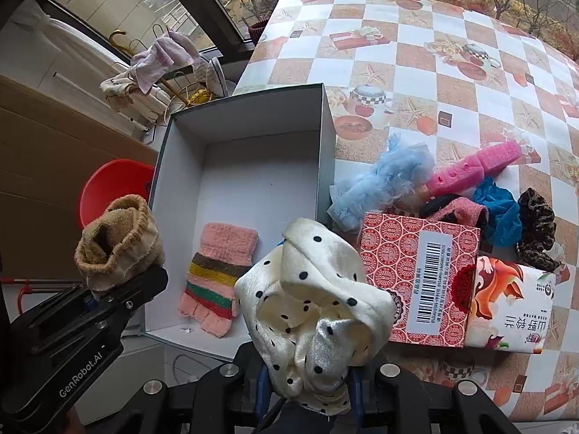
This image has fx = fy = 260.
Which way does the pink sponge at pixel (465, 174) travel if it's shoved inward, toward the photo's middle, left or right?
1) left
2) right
1

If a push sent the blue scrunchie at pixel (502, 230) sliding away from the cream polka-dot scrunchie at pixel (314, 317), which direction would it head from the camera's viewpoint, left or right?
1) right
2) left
1

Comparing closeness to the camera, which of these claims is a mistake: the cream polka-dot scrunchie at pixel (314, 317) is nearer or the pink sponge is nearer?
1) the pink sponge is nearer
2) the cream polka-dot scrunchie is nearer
1

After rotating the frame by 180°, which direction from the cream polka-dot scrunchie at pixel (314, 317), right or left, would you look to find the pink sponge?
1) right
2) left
2

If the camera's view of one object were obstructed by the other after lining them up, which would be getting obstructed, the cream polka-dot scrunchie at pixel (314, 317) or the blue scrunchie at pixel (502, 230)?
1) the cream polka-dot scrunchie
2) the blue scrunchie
2

